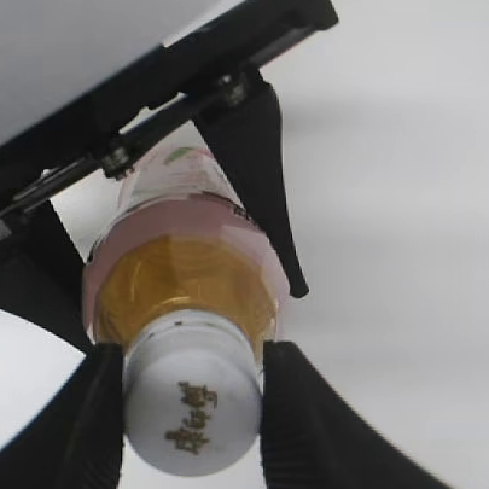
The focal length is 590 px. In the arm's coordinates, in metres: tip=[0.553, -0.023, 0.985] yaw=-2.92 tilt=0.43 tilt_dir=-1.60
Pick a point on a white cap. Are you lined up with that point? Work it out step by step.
White cap: at (192, 409)
Going straight down, the gripper lands at: (195, 387)
Error right in the picture: about -0.001 m
Error up in the picture: about -0.002 m
Picture right, in the arm's axes = (cos(yaw), sin(yaw)) = (cos(-2.92), sin(-2.92)) = (-0.976, -0.220)
Picture up, in the arm's axes = (-sin(yaw), cos(yaw)) = (0.220, -0.976)
Move = error right * picture right + error up * picture up = -0.001 * (-0.976, -0.220) + (-0.002) * (0.220, -0.976) = (0.001, 0.002) m
New position = tip + move = (0.553, -0.023) + (0.001, 0.002) = (0.554, -0.021) m
Distance to move = sqrt(0.001^2 + 0.002^2) = 0.002 m
Lined up (within 0.02 m)? 0.002 < 0.02, so yes
